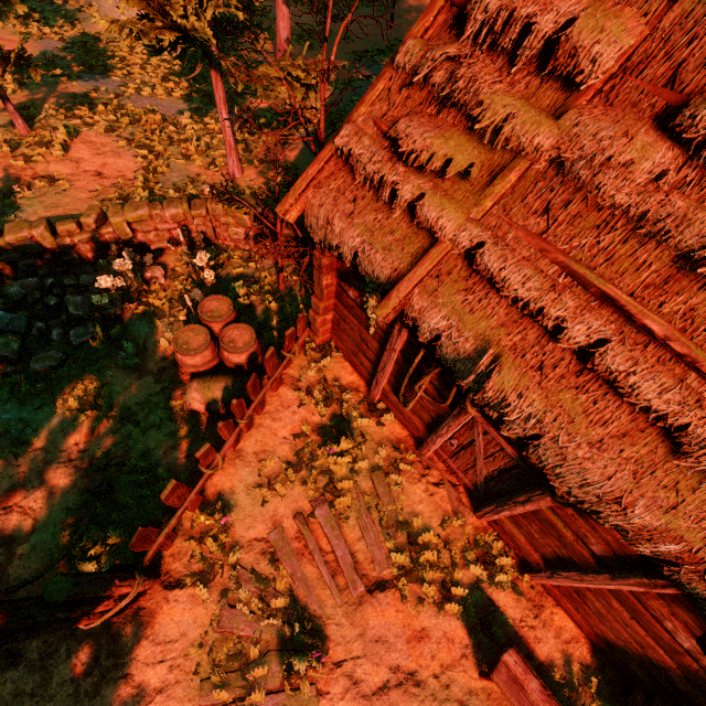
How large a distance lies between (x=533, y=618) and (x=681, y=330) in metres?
5.04

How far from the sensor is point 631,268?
3170 mm

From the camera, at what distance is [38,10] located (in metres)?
16.0

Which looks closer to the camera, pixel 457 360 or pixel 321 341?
pixel 457 360

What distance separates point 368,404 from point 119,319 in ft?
18.0

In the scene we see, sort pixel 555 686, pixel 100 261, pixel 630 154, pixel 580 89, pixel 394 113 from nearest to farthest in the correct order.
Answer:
1. pixel 630 154
2. pixel 580 89
3. pixel 394 113
4. pixel 555 686
5. pixel 100 261

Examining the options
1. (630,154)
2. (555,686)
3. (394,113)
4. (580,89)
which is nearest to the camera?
(630,154)

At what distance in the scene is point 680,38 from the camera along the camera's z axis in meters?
3.01

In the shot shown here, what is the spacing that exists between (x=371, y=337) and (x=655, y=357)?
12.8 feet

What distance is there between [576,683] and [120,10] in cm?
1288

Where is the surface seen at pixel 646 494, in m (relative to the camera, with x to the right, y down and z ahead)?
(2.54, 1.22, 3.04)

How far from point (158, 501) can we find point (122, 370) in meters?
2.70

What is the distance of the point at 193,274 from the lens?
7691 millimetres

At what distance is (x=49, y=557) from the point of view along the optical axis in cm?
526

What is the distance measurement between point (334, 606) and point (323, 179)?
6189mm

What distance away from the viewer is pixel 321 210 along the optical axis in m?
4.65

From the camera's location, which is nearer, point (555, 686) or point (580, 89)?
point (580, 89)

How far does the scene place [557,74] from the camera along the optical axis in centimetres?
346

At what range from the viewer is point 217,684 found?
4.74 meters

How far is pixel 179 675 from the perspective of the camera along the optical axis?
187 inches

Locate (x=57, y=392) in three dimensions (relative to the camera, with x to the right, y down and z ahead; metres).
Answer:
(-5.41, 0.72, 6.47)

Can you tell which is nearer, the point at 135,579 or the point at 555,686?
the point at 135,579

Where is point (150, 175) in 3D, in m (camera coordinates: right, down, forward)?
(-5.69, -4.98, 9.93)
